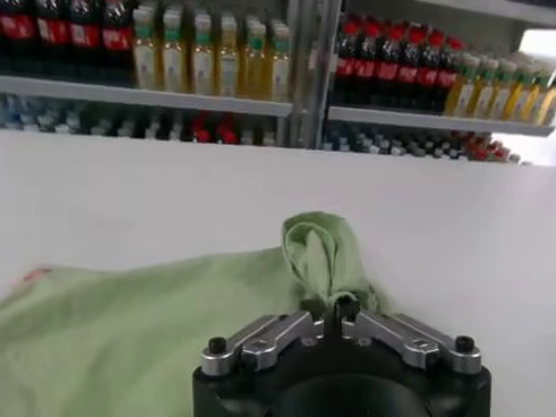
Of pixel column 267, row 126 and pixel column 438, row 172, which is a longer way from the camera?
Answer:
pixel column 267, row 126
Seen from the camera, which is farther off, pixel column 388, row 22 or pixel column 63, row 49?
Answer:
pixel column 388, row 22
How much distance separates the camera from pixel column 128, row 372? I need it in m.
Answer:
roughly 0.251 meters
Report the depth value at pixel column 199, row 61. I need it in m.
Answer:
roughly 1.023 meters
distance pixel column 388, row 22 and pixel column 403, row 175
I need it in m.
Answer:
roughly 0.936 meters
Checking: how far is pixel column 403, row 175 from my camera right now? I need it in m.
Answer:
roughly 0.583 meters
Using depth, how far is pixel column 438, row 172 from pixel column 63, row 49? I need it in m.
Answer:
roughly 0.939 meters
